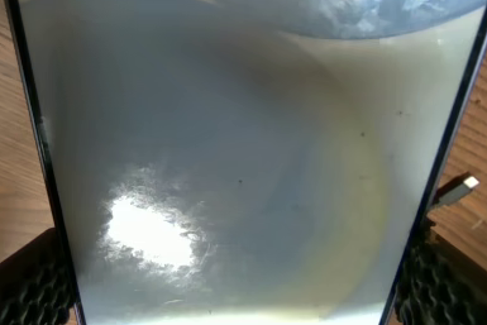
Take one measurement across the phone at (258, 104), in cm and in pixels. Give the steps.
Real size ≈ 7.5 cm
Edges: (28, 104), (463, 104)
Size in the image = 463 − 28 = 435 px
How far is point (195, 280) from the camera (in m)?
0.092
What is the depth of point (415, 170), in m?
0.077
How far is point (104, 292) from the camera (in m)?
0.094
